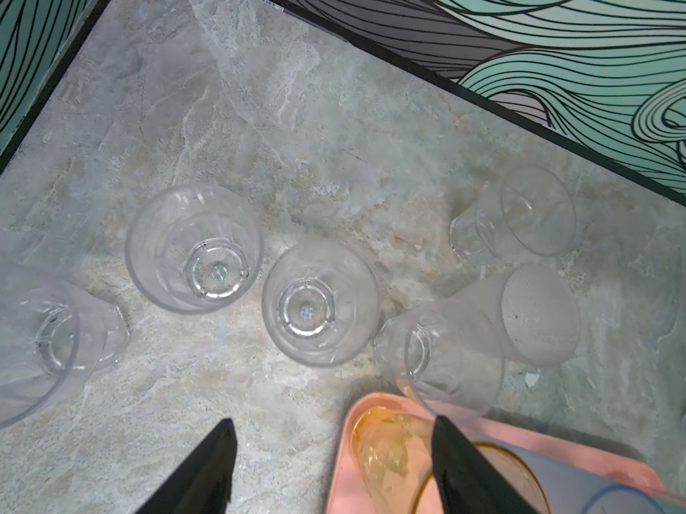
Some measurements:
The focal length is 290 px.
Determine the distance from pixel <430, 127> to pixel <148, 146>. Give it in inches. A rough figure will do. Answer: 13 in.
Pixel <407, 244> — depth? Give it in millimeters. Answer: 330 mm.
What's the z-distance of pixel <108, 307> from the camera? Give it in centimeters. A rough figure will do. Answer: 22 cm.
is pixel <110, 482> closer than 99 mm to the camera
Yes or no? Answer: No.
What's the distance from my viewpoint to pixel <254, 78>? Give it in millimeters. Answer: 324 mm.
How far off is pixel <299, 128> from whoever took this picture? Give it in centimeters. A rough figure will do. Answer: 32 cm.
